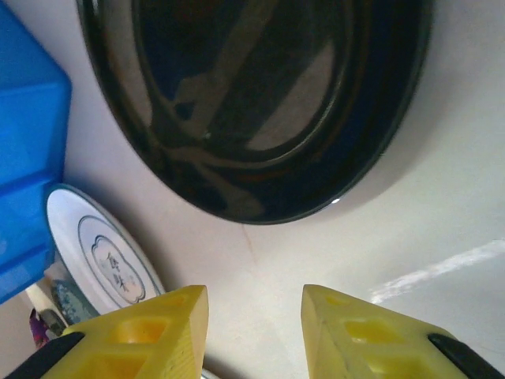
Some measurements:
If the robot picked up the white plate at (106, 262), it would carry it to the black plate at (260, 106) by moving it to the right in the frame.
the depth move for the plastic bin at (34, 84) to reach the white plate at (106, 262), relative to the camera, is farther
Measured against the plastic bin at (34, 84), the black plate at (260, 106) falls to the right in the image.
